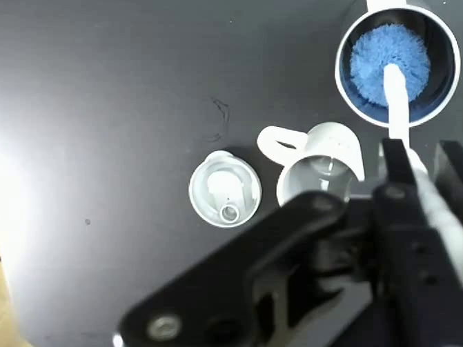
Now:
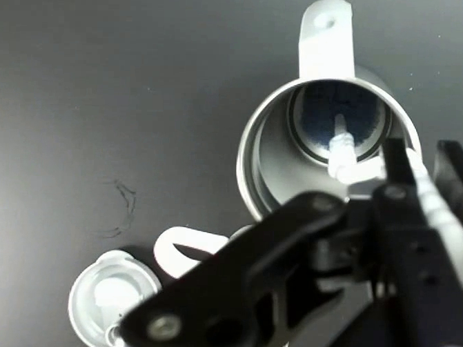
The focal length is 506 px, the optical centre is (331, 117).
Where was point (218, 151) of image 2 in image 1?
[291, 67]
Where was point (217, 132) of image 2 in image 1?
[289, 52]
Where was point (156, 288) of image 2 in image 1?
[254, 176]
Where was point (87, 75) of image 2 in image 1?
[181, 14]
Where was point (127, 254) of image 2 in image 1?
[229, 153]
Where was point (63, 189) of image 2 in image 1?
[173, 107]
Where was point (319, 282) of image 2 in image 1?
on the gripper
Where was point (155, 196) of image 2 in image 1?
[245, 107]
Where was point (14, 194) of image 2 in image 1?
[135, 113]
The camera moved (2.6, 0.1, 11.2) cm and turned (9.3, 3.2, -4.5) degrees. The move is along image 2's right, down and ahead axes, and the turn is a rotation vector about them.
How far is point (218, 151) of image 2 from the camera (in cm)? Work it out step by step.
Match in image 1: (291, 67)
Lens distortion: small
Corrected for the turn = (291, 67) rotated by (-9.3, -3.2, 4.5) degrees = (263, 145)
Parallax in x = 263 − 218 = 45 px
Pixels from centre = 263 − 331 = -68 px
Depth = (focal length × move right − pixels from centre × move ahead) ÷ parallax = (506 × 2.6 − (-68) × 11.2) ÷ 45 = (1315.6 − (-761.6)) ÷ 45 = 2077.2 ÷ 45 = 46.2 cm
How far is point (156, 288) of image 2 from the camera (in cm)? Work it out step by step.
Match in image 1: (254, 176)
Lens distortion: small
Corrected for the turn = (254, 176) rotated by (-9.3, -3.2, 4.5) degrees = (214, 255)
Parallax in x = 214 − 156 = 58 px
Pixels from centre = 214 − 331 = -117 px
Depth = (focal length × move right − pixels from centre × move ahead) ÷ parallax = (506 × 2.6 − (-117) × 11.2) ÷ 58 = (1315.6 − (-1310.4)) ÷ 58 = 2626 ÷ 58 = 45.3 cm
